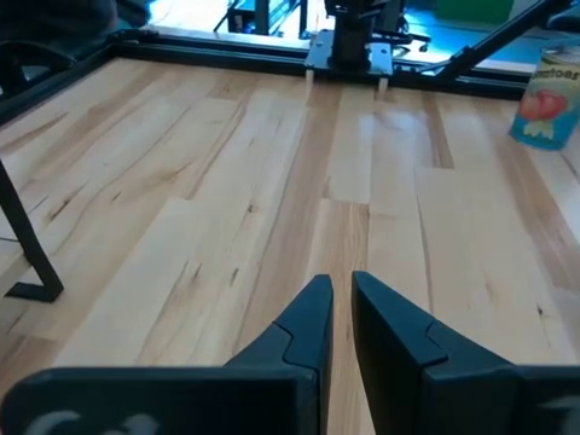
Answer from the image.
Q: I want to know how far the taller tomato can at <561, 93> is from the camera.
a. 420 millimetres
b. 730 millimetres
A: a
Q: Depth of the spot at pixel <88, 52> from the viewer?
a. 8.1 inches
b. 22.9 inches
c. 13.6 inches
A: b
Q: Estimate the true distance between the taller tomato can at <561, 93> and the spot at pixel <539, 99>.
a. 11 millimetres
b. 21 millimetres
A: b
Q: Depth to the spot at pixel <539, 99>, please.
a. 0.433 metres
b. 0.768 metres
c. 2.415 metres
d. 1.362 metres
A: a
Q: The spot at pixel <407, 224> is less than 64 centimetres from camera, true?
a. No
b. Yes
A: b
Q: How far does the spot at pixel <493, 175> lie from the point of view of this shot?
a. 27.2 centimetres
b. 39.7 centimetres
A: b
